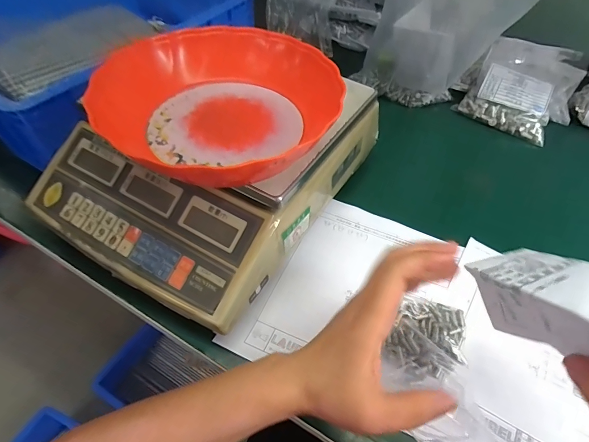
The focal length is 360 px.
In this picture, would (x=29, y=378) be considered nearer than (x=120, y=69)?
No

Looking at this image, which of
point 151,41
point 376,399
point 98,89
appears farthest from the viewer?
point 151,41

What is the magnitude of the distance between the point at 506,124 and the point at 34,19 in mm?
715

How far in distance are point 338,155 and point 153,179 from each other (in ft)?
0.611

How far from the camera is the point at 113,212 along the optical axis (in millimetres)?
354

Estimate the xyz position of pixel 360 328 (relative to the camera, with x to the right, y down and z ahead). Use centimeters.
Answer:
(4.2, 6.8, 22.6)

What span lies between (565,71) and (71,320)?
4.578 feet

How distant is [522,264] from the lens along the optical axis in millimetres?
224

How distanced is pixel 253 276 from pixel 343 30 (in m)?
0.547

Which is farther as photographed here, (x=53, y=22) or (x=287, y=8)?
(x=287, y=8)

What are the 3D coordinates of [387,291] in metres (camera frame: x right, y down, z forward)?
(0.059, 0.045, 0.226)

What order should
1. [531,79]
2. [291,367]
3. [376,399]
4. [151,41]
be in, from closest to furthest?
[376,399] → [291,367] → [151,41] → [531,79]

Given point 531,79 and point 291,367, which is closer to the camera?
point 291,367

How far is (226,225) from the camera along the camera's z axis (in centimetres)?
32.5

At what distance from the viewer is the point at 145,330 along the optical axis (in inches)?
37.49

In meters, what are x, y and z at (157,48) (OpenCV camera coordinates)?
(-0.131, -0.165, 0.354)

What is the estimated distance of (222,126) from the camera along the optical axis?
348 mm

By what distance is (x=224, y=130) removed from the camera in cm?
34.4

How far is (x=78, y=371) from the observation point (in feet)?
3.814

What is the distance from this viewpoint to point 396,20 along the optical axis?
0.475 meters

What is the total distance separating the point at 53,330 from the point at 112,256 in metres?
1.032

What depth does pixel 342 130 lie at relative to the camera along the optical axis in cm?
36.8
